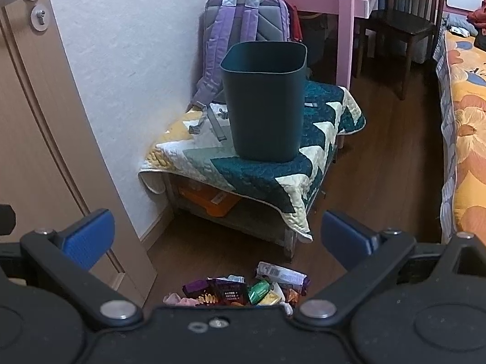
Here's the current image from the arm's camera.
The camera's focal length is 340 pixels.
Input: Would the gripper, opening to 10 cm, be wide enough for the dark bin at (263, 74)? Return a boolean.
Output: False
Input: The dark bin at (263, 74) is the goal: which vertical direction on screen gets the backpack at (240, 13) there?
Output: Down.
